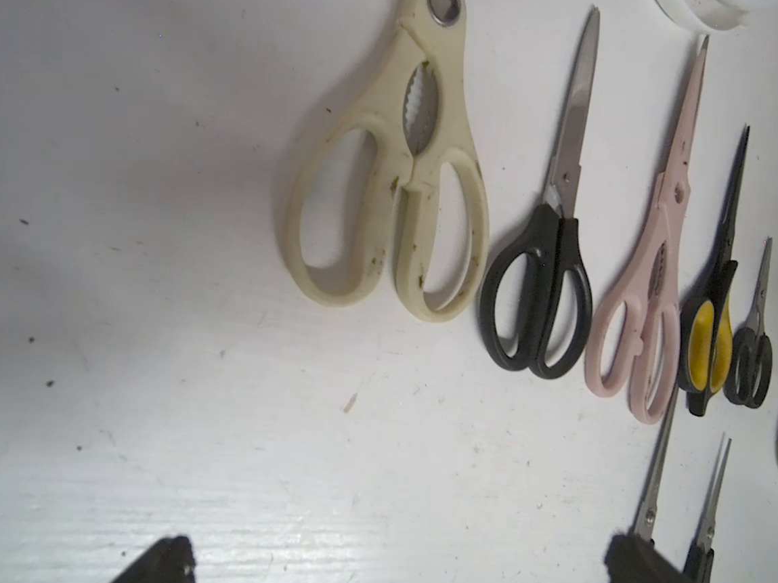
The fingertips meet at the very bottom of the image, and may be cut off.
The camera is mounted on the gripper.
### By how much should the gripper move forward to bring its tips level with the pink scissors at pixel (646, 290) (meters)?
0.165

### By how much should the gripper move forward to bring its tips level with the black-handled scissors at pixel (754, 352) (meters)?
0.216

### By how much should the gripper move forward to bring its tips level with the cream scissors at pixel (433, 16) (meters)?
0.131

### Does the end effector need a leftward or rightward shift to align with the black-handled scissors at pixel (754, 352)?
right

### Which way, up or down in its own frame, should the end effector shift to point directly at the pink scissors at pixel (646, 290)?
down

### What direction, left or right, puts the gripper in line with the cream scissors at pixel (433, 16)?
right

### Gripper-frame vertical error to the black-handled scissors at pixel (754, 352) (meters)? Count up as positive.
-0.094

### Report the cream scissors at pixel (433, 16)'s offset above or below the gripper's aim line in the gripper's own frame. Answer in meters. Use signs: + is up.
+0.099

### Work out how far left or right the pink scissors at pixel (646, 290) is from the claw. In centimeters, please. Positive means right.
+13.6

